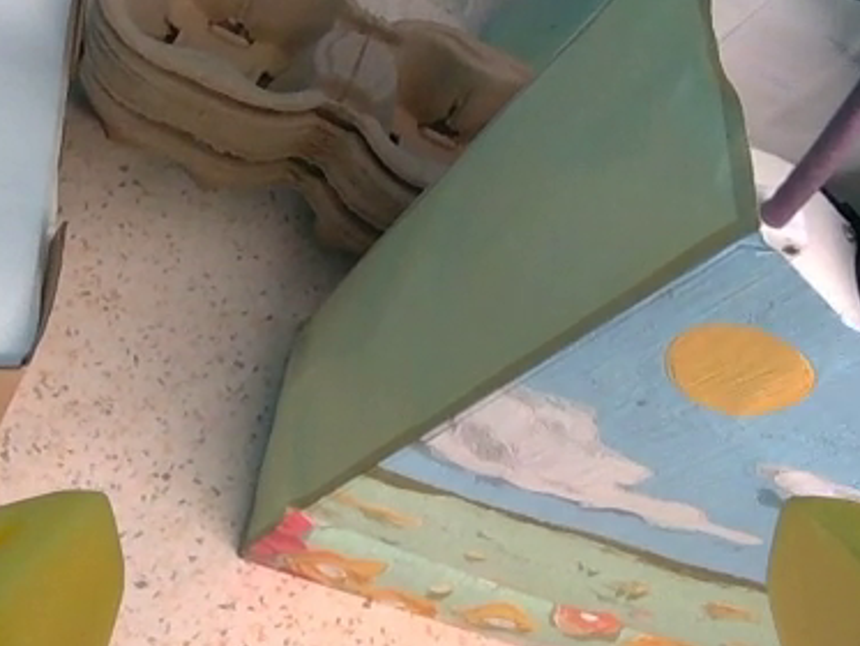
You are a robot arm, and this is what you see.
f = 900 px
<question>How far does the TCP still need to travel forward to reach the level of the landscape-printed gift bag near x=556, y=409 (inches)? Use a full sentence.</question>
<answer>Along the tool axis, the landscape-printed gift bag near x=556, y=409 sits beyond the tool tip by 3.8 inches.</answer>
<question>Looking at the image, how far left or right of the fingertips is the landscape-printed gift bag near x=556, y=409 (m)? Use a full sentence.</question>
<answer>The horizontal offset in the image from the tool tip to the landscape-printed gift bag near x=556, y=409 is 0.026 metres to the right.</answer>
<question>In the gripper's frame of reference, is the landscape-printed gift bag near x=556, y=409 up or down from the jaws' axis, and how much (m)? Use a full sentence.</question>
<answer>The TCP, moving up or down in gripper coordinates to center on the landscape-printed gift bag near x=556, y=409, needs to go 0.061 metres down.</answer>
